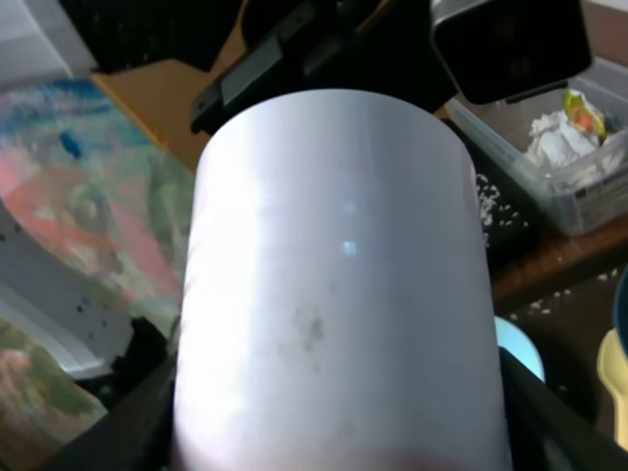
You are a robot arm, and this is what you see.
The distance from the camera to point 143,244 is 1.102m.
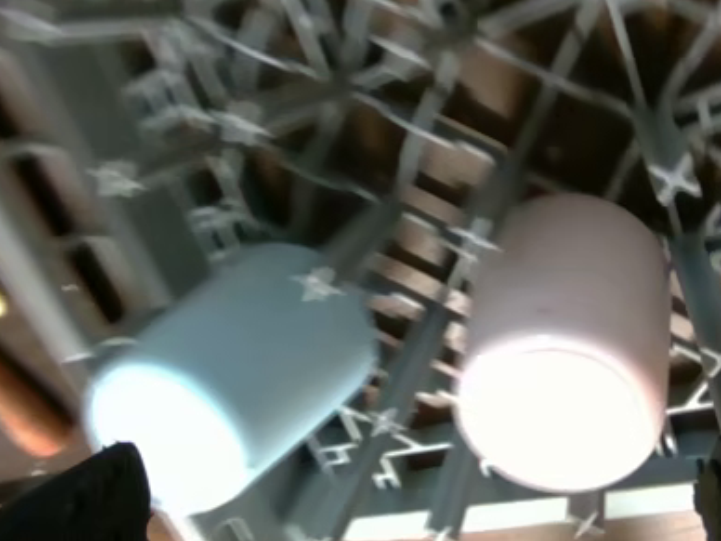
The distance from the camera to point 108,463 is 0.089m.
